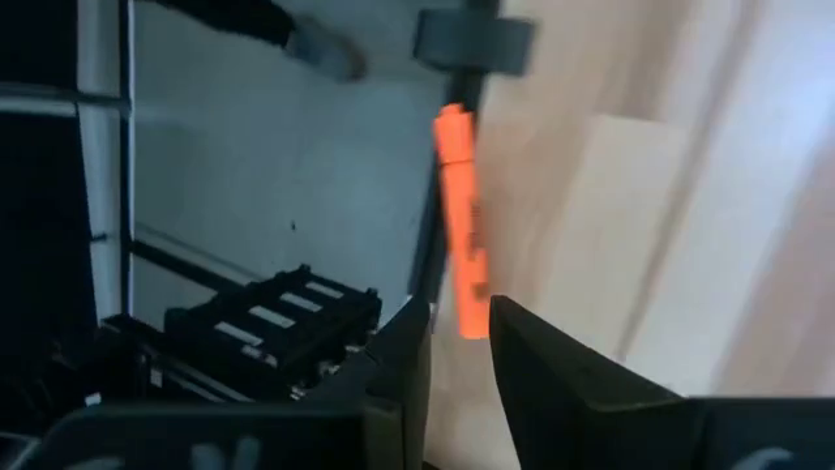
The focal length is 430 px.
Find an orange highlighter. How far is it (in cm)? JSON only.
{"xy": [453, 122], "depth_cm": 21.2}
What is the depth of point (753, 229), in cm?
18.3
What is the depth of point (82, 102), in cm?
152.1
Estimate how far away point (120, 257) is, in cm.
175.9
